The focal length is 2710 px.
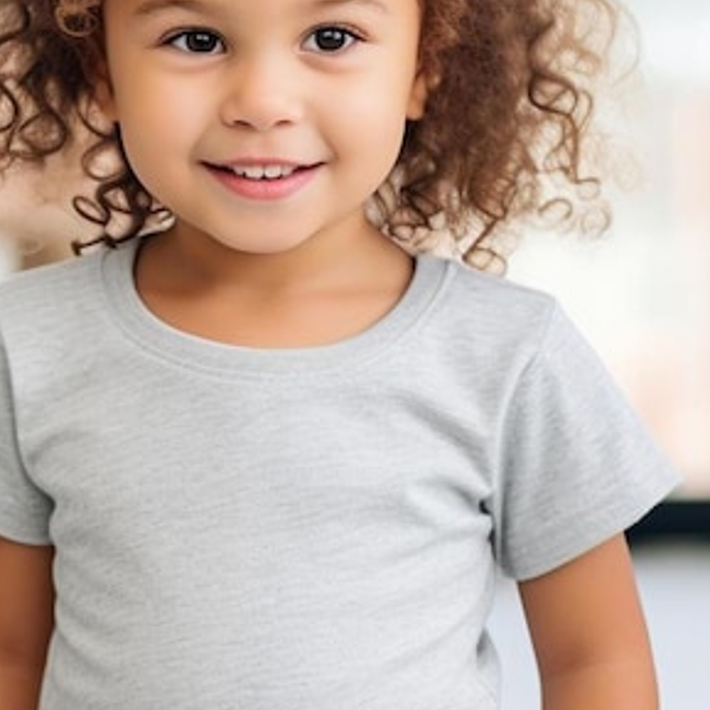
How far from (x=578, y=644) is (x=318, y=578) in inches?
4.6

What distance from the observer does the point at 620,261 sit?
4.77 m

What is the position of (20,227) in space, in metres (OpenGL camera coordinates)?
(-0.25, 0.10, -2.04)

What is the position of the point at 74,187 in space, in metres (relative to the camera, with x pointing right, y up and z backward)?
(-0.13, 0.08, -1.23)

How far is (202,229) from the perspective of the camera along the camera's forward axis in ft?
3.26

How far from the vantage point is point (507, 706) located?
322cm

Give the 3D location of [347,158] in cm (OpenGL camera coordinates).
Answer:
(0, 7, -97)

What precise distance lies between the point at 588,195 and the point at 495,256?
0.05 meters

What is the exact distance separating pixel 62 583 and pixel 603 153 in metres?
0.30

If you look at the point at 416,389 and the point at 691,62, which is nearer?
the point at 416,389

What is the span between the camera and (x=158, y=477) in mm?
966

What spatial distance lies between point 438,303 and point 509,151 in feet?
0.39

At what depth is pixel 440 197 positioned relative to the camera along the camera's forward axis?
3.63ft

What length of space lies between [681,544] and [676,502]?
7cm

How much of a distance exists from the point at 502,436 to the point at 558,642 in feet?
0.29

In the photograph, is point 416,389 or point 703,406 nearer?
point 416,389

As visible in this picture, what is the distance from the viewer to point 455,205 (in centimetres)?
111

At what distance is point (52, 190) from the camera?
1.16 m

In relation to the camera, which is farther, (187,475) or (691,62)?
(691,62)

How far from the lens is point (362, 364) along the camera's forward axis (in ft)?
3.20

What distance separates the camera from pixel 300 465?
962mm
